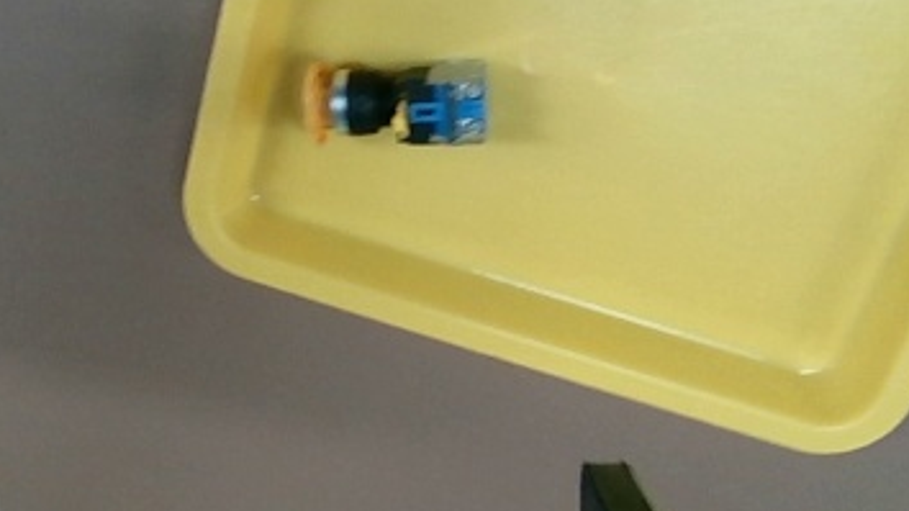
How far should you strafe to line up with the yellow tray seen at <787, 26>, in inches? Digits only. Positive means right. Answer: 7.7
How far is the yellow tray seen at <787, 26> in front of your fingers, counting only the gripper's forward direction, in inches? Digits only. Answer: 10.3
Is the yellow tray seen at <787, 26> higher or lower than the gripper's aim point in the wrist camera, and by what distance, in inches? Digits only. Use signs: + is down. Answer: -2.8
